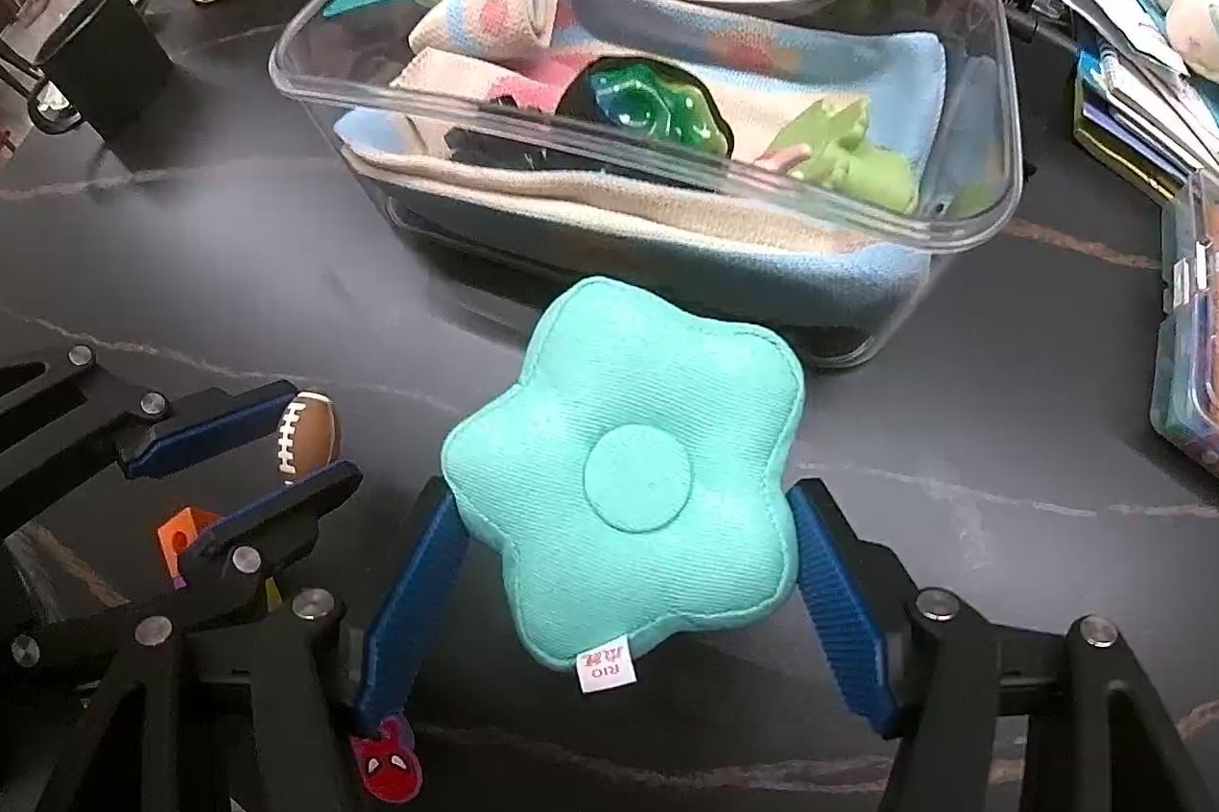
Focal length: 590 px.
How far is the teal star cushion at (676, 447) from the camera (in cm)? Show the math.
True span ≈ 7.1 cm
Edges: (459, 511), (800, 412)
Span in the image = √((800 - 459)² + (511 - 412)²) = 355 px
Distance = focal length · true span / span in the image = 590 · 7.1 / 355 = 11.8 cm
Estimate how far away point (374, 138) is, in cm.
20.1
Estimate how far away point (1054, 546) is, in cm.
16.8
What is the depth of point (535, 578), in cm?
10.6
